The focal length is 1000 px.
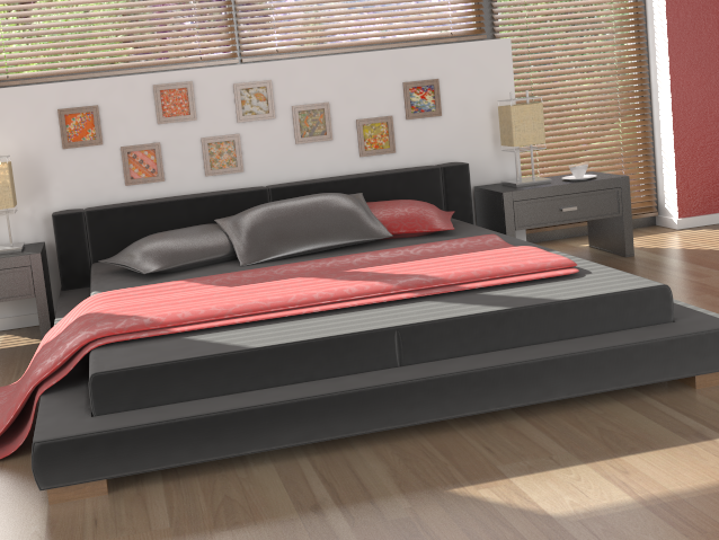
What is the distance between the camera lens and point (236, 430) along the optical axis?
9.22ft

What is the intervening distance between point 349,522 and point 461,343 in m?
0.82

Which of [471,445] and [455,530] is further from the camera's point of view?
[471,445]

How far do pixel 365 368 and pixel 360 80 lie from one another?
8.36ft

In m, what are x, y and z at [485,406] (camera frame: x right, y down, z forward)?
(0.37, 0.40, 3.00)

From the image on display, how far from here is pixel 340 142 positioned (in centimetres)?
527

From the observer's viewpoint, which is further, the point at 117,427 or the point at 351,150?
the point at 351,150

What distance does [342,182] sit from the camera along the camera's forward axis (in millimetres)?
5112

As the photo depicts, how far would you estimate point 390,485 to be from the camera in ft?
8.78

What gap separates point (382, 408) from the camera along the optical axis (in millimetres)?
2913

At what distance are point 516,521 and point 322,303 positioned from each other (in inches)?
45.6

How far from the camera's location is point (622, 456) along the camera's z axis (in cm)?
274

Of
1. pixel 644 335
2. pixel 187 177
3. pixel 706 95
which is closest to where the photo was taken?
pixel 644 335

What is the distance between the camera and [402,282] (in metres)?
3.46

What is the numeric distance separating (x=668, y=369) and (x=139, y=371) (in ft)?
5.25

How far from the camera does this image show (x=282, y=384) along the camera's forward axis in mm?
2993

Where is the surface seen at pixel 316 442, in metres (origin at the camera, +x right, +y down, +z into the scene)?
(-0.13, 0.49, 2.89)

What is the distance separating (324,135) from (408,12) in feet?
3.01

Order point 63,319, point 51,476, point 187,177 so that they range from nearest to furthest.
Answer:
1. point 51,476
2. point 63,319
3. point 187,177

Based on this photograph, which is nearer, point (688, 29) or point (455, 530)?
point (455, 530)

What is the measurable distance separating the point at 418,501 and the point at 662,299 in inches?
46.8

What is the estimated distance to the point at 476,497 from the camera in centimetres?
256

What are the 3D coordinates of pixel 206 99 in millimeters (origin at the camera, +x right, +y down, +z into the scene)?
(-784, -873, 5054)
